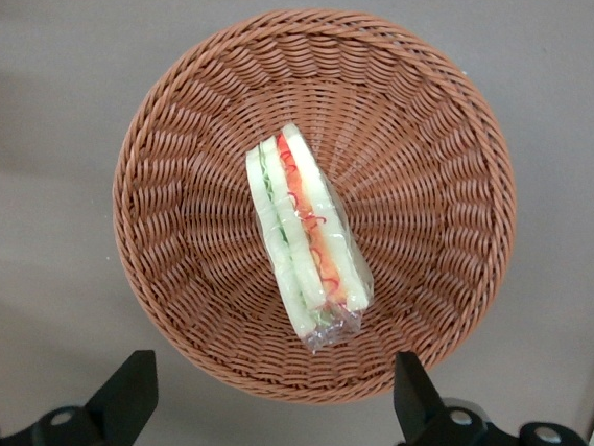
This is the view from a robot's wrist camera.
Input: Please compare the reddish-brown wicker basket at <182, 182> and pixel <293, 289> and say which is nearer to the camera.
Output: Pixel <293, 289> is closest.
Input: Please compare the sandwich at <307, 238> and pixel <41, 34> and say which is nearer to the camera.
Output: The sandwich at <307, 238> is closest.
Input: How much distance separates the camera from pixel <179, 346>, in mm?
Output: I'd say 325 millimeters.
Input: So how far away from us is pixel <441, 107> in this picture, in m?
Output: It's roughly 0.280 meters from the lens.
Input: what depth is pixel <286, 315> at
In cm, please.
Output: It's about 35.1 centimeters away.
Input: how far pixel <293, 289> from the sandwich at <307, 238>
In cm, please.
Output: About 3.2 centimeters apart.
